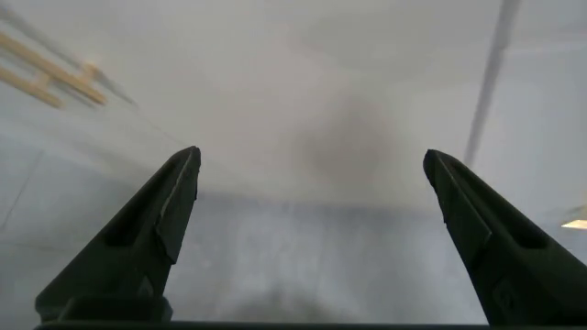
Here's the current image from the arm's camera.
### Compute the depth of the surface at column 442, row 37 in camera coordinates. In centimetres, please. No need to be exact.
It's roughly 21 cm from the lens.

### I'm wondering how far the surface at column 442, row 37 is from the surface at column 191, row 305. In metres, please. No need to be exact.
Around 0.88 m, point to point.

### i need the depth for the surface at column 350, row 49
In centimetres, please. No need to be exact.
Roughly 23 cm.

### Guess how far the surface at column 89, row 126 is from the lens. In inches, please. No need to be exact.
Maybe 19 in.

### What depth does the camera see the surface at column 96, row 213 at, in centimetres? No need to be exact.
79 cm, roughly.

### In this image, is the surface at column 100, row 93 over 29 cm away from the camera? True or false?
true

